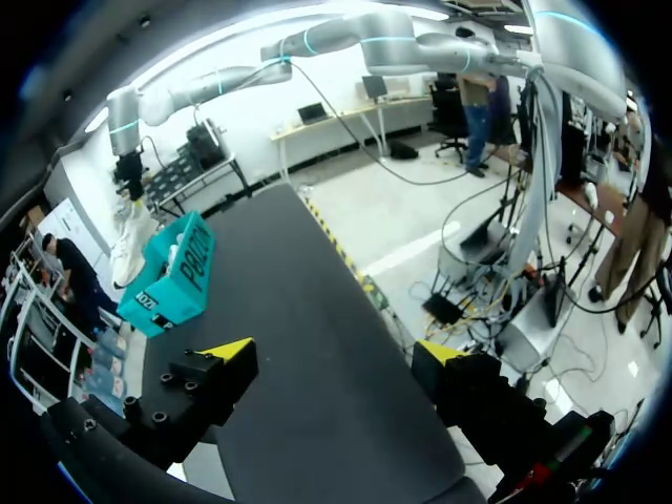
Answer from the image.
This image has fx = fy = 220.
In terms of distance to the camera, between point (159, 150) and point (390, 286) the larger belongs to point (159, 150).
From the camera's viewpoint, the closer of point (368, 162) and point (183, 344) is point (183, 344).
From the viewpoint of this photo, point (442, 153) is two hundred sixty-seven centimetres away.
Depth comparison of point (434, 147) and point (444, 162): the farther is point (434, 147).
